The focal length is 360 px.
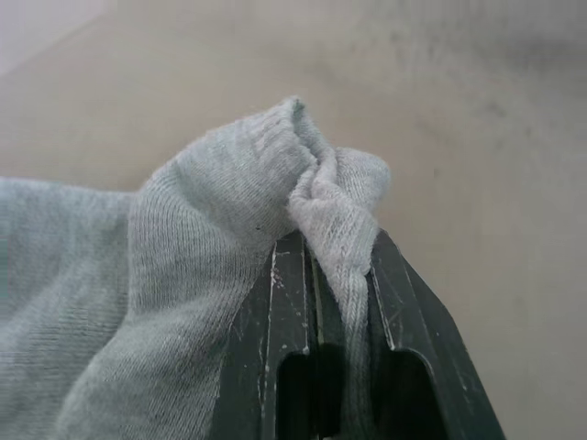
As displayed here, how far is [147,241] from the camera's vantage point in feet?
0.303

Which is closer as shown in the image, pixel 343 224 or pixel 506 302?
pixel 343 224

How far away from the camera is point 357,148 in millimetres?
140

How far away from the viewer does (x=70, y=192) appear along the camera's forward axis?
0.344 feet

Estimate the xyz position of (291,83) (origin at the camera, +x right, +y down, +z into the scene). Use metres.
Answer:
(-0.001, -0.059, 0.159)

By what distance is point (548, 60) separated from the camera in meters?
0.180

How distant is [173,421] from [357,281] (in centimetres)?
4.9

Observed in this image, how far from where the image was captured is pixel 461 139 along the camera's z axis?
14.9cm

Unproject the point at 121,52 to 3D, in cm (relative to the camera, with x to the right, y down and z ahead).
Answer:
(-7.9, -7.6, 16.5)

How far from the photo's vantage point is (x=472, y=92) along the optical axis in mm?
165

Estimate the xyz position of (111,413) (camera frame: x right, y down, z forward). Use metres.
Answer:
(-0.038, 0.041, 0.075)

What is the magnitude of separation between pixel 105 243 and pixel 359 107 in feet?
0.363

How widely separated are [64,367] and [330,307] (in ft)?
0.227

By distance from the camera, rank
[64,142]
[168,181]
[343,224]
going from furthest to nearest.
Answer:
1. [64,142]
2. [168,181]
3. [343,224]

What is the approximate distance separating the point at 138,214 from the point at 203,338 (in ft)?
0.121

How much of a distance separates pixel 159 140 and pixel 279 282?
0.091 metres

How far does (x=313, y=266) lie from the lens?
0.075 m

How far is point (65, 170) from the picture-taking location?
0.118 m

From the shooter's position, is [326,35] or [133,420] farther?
[326,35]

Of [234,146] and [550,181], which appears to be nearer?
[234,146]

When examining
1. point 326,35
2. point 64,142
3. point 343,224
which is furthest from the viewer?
point 326,35

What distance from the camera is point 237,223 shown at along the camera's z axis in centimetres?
9.6

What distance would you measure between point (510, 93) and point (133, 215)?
0.553 feet
